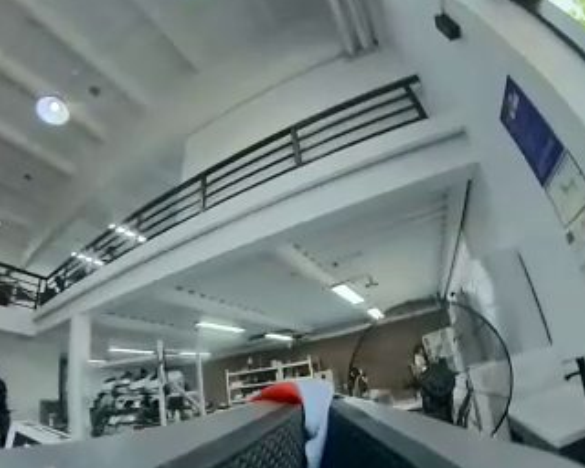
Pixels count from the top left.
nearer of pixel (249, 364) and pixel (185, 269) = pixel (185, 269)
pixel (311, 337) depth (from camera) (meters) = 6.49
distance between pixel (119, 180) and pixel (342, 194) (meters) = 4.60
